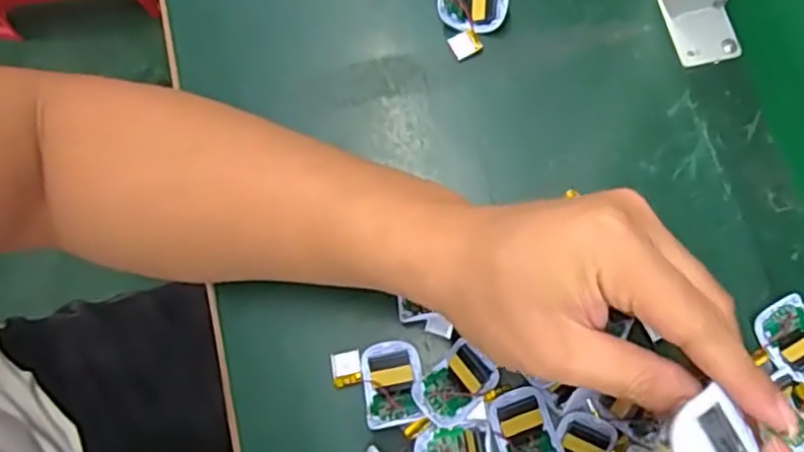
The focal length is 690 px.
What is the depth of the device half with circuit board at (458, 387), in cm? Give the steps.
Edge pixels: (484, 356), (430, 421)
Real span ≈ 4.3 cm
Apparent span = √((484 - 430)² + (421 - 356)²) = 85 px
Depth = focal length × real span / apparent span = 690 × 4.3 / 85 = 34.9 cm
